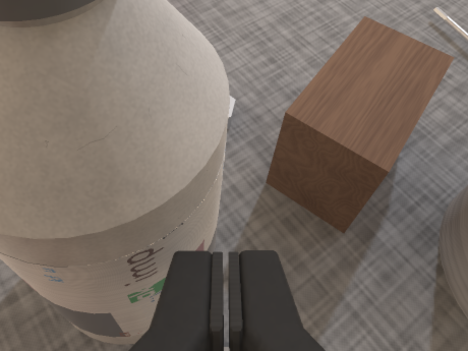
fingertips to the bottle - 2 centimetres to the left, then 5 centimetres up, then 1 centimetre back.
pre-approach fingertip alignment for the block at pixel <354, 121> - 5 centimetres to the right, then 1 centimetre up.
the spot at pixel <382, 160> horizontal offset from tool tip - 5 centimetres to the right.
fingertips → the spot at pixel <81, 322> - 7 centimetres.
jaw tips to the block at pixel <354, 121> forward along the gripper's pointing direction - 7 centimetres.
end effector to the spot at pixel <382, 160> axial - 6 centimetres.
